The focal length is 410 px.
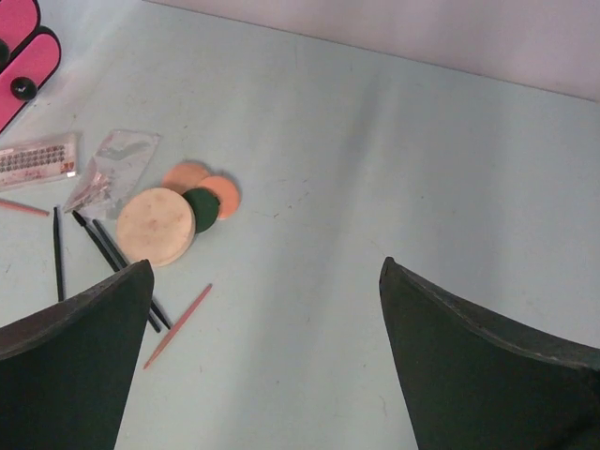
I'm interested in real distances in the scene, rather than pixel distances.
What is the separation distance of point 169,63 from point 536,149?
0.510 meters

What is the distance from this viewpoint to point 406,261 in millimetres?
455

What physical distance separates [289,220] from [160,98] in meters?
0.255

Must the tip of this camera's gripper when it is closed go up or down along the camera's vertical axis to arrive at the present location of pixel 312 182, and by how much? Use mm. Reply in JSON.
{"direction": "up", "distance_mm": 69}

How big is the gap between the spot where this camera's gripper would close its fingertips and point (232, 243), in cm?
30.8

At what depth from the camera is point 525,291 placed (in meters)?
0.447

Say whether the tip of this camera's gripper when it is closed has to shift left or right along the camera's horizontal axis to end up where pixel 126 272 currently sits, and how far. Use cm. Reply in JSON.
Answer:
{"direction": "left", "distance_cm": 4.2}

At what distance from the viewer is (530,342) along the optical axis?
0.081 metres

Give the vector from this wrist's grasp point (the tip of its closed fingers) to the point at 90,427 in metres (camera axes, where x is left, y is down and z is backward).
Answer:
(0.038, 0.032, 0.055)

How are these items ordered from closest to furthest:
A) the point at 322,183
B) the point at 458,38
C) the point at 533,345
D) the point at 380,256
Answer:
the point at 533,345 → the point at 380,256 → the point at 322,183 → the point at 458,38

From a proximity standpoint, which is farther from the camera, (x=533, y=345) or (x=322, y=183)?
(x=322, y=183)

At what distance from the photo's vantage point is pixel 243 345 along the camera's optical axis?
15.79 inches

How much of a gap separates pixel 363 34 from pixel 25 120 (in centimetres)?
48.6

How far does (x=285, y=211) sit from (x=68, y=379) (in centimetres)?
39.4

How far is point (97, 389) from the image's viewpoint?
0.320 feet

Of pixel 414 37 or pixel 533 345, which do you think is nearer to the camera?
pixel 533 345

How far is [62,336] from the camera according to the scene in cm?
8.1

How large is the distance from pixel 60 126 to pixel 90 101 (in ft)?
0.173

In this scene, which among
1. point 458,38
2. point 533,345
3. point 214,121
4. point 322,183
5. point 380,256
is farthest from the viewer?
point 458,38

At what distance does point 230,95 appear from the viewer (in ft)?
1.803

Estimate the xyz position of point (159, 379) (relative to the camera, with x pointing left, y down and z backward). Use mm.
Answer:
(136, 149, -381)

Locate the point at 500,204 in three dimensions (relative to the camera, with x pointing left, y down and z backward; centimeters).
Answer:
(-23.5, -2.4, -49.5)

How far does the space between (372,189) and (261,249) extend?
0.154 metres

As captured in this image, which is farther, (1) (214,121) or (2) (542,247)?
(1) (214,121)

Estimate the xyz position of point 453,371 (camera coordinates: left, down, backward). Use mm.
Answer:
(-35, 33, -95)

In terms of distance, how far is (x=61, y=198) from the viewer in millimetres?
462

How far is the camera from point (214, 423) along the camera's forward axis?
36.8 centimetres
